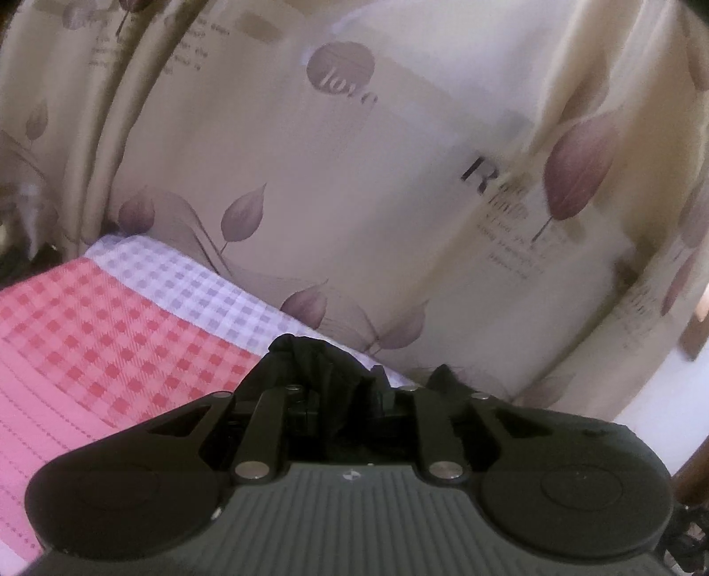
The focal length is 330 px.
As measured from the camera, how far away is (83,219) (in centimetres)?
36.3

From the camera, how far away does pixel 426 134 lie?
1.171ft

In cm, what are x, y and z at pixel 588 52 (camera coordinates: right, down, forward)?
(27.2, -28.2, 23.8)

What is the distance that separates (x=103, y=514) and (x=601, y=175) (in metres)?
0.44

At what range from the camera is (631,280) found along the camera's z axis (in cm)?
36.0

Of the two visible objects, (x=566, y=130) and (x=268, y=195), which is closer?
(x=566, y=130)

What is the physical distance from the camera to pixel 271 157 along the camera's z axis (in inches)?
15.10

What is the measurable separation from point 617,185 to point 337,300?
39.9 centimetres

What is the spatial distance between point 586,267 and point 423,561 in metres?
0.44

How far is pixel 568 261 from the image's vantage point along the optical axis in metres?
0.36

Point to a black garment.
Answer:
(324, 368)

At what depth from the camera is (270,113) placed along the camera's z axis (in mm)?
354

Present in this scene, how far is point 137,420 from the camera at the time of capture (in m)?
0.21

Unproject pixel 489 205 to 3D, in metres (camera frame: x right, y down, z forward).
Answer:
(0.155, -0.104, 0.354)

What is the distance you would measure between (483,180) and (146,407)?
41.8 cm

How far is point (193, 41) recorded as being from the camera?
268 millimetres

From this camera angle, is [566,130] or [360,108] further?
[360,108]

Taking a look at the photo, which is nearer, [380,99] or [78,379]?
[78,379]
